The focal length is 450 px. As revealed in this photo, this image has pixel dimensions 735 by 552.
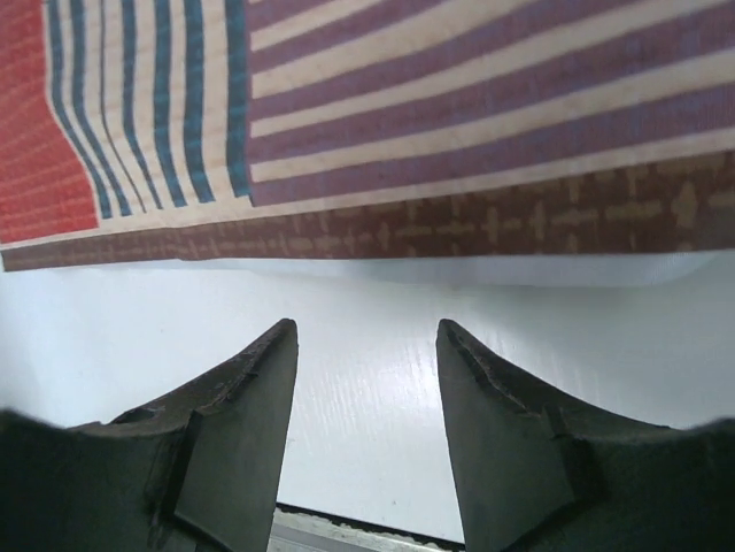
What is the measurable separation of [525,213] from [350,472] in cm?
14.3

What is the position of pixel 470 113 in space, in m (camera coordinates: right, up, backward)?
(0.032, 0.053, -0.146)

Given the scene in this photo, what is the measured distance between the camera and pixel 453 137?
0.151 metres

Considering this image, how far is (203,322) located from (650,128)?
0.718 ft

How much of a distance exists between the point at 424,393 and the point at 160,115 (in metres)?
0.190

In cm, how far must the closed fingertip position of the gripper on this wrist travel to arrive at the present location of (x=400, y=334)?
3.3

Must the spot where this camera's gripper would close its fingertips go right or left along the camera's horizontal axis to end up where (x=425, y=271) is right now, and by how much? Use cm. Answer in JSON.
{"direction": "right", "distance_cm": 2.2}

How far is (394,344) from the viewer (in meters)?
0.181

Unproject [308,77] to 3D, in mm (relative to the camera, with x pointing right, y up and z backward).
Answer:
(-25, 78, -177)

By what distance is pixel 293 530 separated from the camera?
238 millimetres

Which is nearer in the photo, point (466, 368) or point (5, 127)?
point (466, 368)

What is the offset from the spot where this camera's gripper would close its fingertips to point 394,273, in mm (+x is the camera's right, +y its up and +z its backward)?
(11, 18, -25)

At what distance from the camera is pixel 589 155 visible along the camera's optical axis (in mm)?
130

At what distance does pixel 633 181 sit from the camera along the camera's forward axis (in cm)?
12.4

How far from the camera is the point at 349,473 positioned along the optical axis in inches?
8.26

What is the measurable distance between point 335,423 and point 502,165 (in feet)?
0.444

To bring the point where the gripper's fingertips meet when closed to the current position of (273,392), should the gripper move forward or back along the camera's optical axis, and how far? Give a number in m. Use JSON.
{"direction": "back", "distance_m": 0.040}

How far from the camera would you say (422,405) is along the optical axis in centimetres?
18.0

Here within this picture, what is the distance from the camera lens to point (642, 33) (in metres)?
0.118

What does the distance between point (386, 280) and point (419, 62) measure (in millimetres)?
79

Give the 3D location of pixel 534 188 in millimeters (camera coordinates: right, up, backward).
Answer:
(51, 27, -140)

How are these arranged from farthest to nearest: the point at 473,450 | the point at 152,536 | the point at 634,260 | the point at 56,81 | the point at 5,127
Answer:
the point at 5,127
the point at 56,81
the point at 634,260
the point at 473,450
the point at 152,536

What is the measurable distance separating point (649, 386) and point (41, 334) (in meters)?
0.422

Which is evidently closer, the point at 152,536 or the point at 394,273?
the point at 152,536

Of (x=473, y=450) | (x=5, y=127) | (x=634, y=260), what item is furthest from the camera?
(x=5, y=127)

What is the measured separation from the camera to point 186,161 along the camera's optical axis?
0.225 meters

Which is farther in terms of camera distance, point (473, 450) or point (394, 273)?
point (394, 273)
